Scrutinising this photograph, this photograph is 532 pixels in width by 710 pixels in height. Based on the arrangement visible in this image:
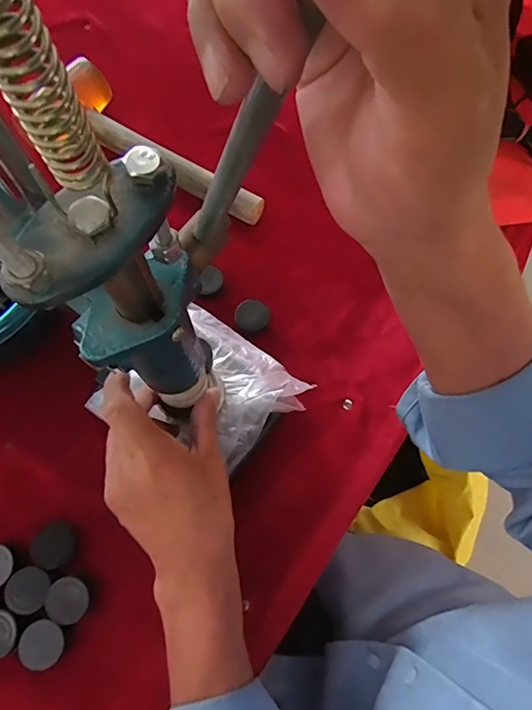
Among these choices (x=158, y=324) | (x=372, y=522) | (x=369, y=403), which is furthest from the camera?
(x=372, y=522)

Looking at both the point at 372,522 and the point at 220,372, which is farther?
the point at 372,522

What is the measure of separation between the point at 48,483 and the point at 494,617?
1.147ft

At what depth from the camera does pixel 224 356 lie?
39.5cm

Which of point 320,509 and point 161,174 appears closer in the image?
point 161,174

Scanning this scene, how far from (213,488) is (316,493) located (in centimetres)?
13.7

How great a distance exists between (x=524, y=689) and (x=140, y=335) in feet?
0.899

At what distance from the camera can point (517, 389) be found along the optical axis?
22.6 cm

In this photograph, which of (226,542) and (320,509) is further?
(320,509)

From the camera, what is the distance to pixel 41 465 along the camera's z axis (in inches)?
15.10

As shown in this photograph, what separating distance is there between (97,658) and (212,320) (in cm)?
28.7

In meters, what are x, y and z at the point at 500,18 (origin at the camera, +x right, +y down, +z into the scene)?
(0.060, -0.087, 0.115)

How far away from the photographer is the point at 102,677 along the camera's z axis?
13.30 inches

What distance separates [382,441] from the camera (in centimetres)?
39.4

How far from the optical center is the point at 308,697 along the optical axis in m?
0.404

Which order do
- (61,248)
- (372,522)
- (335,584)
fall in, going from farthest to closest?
(372,522), (335,584), (61,248)

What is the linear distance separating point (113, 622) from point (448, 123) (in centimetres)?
39.9

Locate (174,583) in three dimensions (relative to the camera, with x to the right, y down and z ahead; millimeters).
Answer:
(-59, 147, 288)

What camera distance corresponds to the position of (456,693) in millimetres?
271

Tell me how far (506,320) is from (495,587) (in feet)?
1.366

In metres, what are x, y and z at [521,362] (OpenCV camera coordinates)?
(0.125, 0.004, 0.218)

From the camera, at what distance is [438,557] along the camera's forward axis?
20.65 inches

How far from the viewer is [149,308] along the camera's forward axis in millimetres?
214
